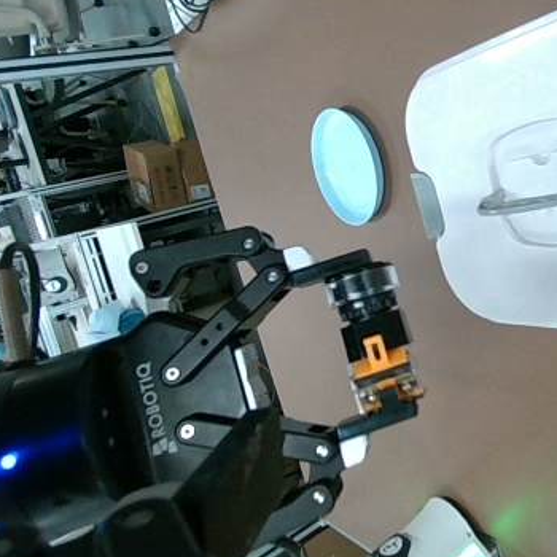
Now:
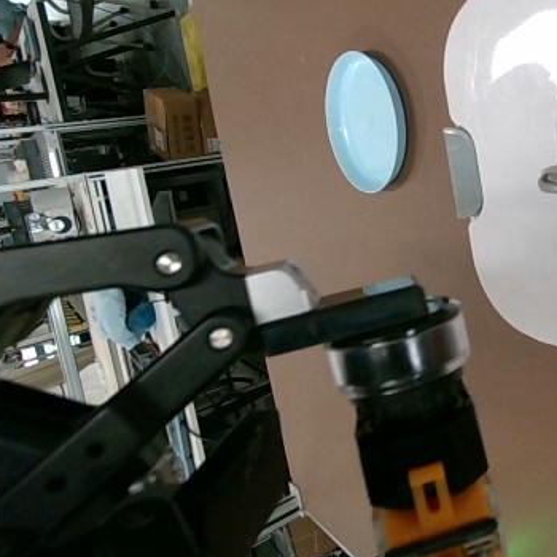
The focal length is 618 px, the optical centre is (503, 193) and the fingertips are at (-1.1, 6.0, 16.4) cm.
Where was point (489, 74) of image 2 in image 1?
[438, 134]
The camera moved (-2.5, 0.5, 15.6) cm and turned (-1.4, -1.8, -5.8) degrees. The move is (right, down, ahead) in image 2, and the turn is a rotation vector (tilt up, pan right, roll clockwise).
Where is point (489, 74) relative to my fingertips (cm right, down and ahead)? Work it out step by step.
Match in image 1: (438, 134)
Lens distortion: small
Without the rotation = (438, 134) rotated by (1.4, 1.8, 5.8) degrees = (464, 114)
Parallax in y = 114 - 74 = 40 px
Pixels from centre = 114 - 193 = -79 px
Depth = (focal length * move down - pixels from centre * move ahead) / parallax = (618 * 0.5 - (-79) * 15.6) / 40 = (309 - (-1232.4)) / 40 = 1541.4 / 40 = 38.5 cm
Right of the camera = (x - centre x) * depth / focal length = (489 - 503) * 38.5 / 618 = -0.9 cm
Down from the camera = (y - centre y) * depth / focal length = (74 - 193) * 38.5 / 618 = -7.4 cm
Offset = (right, down, depth) - fingertips = (-0.9, -7.4, 38.5) - (-1.1, 6.0, 16.4) = (0.2, -13.4, 22.1) cm
If I closed now, would that point be between the fingertips? no
